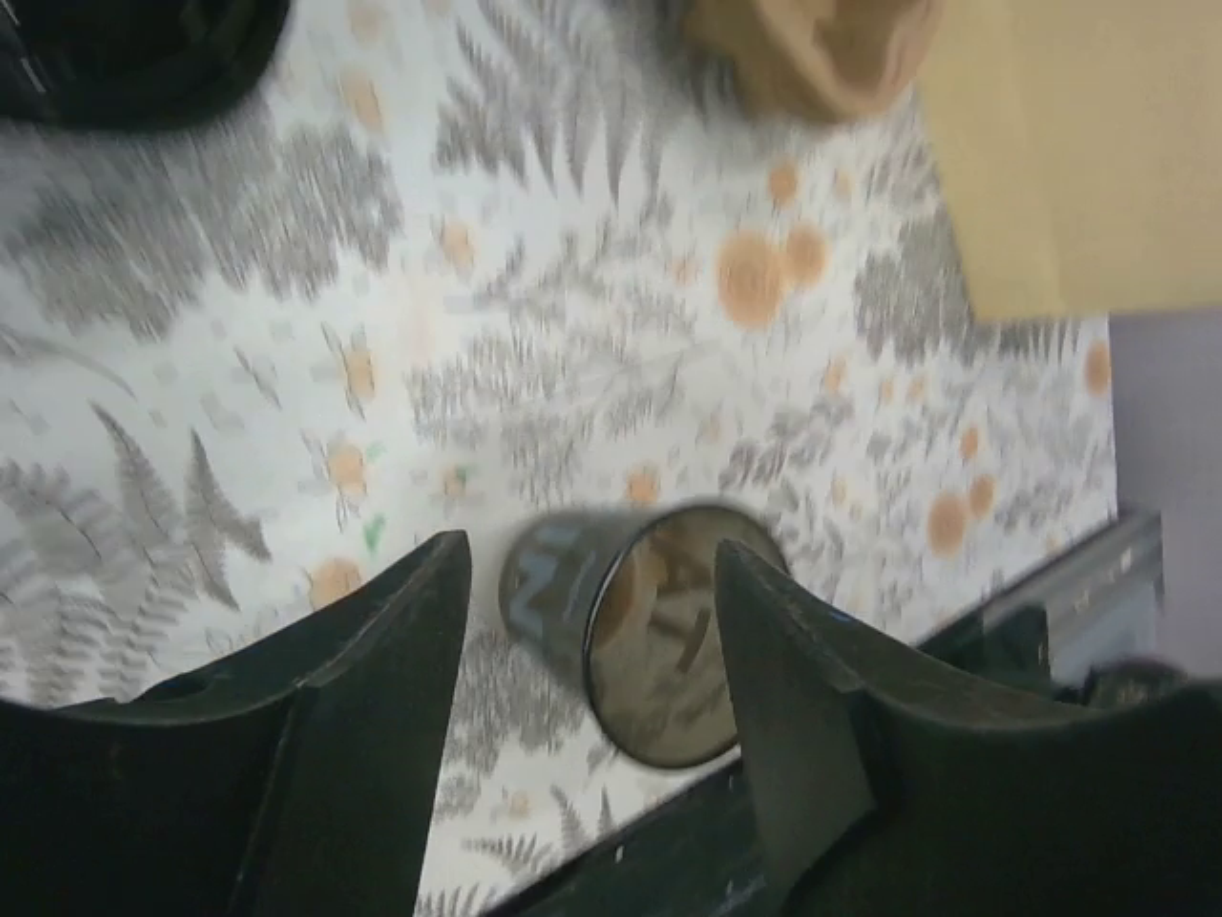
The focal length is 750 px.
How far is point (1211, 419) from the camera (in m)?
0.572
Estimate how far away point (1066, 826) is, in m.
0.045
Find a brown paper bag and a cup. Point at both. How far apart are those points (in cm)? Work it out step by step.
Brown paper bag: at (1075, 109), depth ≈ 37.5 cm
Cup: at (604, 587), depth ≈ 21.6 cm
Difference in the image plane ≈ 32.3 cm
Depth difference = 37.5 - 21.6 = 15.9 cm
Distance = √(difference in the image plane² + depth difference²) = √(32.3² + 15.9²) = 36.0 cm
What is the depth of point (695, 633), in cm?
23.2
